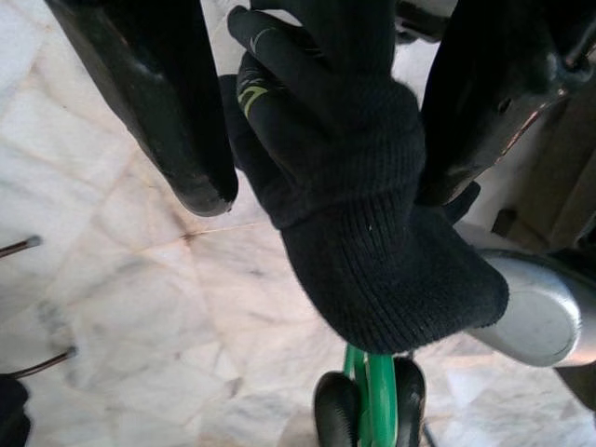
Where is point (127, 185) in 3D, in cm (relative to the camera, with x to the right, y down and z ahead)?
(-40.9, -10.5, 89.6)

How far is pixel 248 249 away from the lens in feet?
3.264

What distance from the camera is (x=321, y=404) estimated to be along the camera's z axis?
0.493 ft

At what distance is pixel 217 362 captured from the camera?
47.64 inches

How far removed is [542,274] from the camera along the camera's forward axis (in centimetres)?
29.3

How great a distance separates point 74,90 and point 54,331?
69.4 cm

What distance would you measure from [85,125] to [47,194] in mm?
202

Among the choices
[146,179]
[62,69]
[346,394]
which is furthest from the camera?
[146,179]

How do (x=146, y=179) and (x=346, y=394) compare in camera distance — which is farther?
(x=146, y=179)

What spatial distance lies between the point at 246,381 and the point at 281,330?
0.875 feet

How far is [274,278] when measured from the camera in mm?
1048

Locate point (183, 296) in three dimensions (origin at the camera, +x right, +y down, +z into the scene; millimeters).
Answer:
(-324, 191, 1067)

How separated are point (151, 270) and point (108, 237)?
0.138m

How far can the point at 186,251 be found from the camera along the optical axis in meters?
1.000

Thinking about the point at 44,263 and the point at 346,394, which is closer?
the point at 346,394

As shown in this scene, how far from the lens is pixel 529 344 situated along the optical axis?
0.304 meters

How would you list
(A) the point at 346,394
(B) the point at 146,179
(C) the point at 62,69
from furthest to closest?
(B) the point at 146,179 → (C) the point at 62,69 → (A) the point at 346,394

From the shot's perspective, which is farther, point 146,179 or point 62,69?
point 146,179

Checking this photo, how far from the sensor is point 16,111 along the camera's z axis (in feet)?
2.627

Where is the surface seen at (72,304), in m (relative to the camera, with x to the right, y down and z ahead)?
(-0.627, 0.207, 1.035)

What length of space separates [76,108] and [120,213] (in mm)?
256

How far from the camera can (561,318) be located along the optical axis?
284 millimetres

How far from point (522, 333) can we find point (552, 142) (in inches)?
31.29
